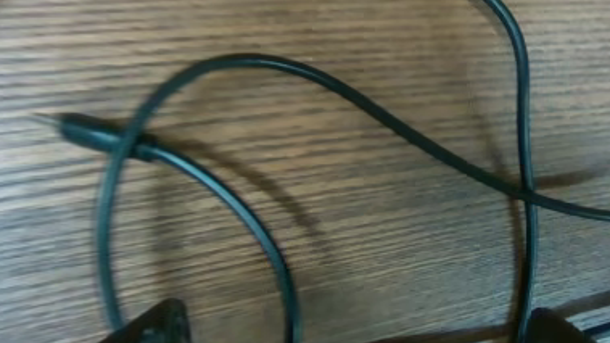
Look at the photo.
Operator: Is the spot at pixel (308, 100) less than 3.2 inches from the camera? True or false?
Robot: false
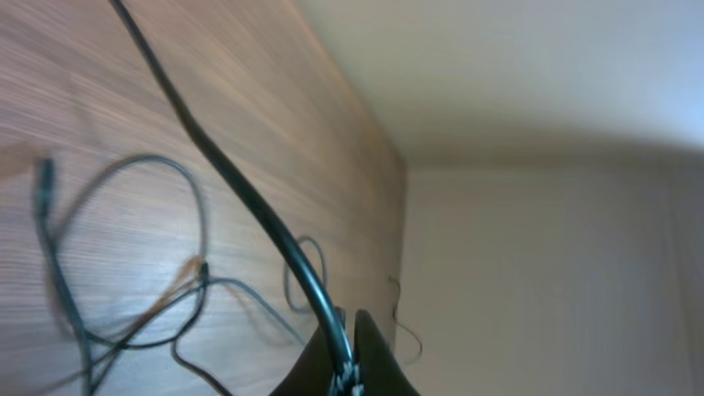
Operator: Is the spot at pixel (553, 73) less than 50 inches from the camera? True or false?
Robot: true
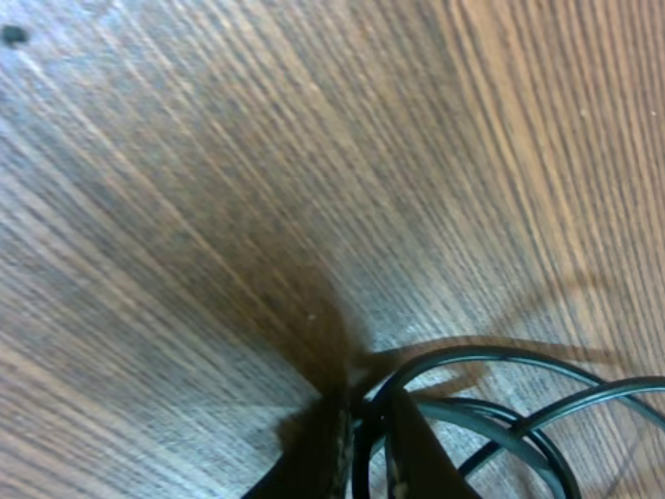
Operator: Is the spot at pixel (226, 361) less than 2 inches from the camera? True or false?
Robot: false
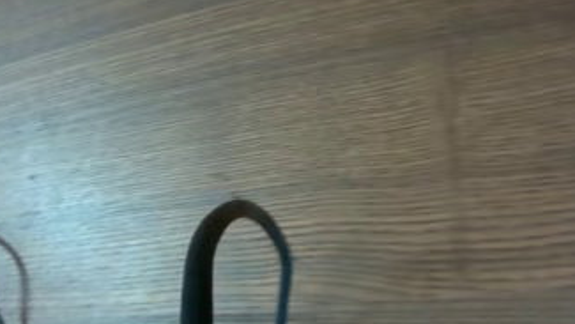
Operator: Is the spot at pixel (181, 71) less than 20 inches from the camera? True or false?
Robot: true
